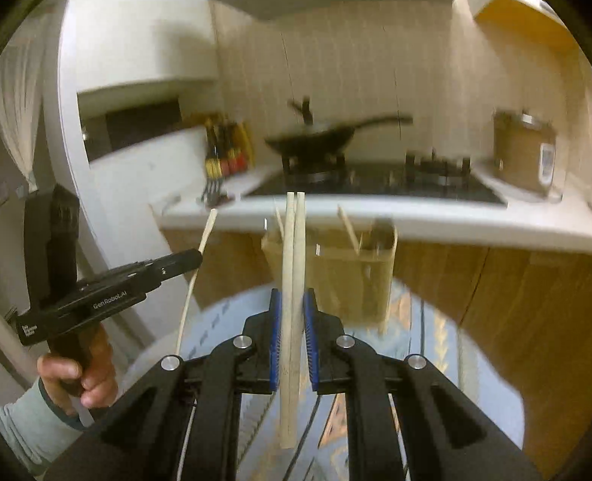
<question>Compute the depth of pixel (335, 294) in camera coordinates. Reply in plain English.</question>
<answer>In camera coordinates, pixel (335, 294) has a depth of 325 millimeters.</answer>
<question>Report the point-to-point distance between pixel (281, 93) and pixel (434, 101). Reply in plain English.</question>
<answer>A string stretched from pixel (281, 93) to pixel (434, 101) would measure 676 millimeters.</answer>
<question>Is the distance from the camera to pixel (281, 93) smaller than the distance from the camera to pixel (435, 161)?</question>
<answer>No</answer>
<question>What's the length of the vector from pixel (323, 382) to pixel (435, 161)? Reply in plain English.</question>
<answer>In the real scene, pixel (323, 382) and pixel (435, 161) are separated by 732 millimeters, point to point.</answer>
<question>Pixel (382, 367) vs pixel (158, 125), which is nearer the lens? Reply in plain English.</question>
<answer>Of pixel (382, 367) and pixel (158, 125), the one in front from the camera's view is pixel (382, 367).</answer>
<question>What distance separates pixel (434, 101) from the camera? Reply in plain English.</question>
<answer>Pixel (434, 101) lies at roughly 702 millimeters from the camera.</answer>
<question>For this image, determine the depth of pixel (323, 382). Reply in plain English.</question>
<answer>The camera is separated from pixel (323, 382) by 66 millimeters.</answer>
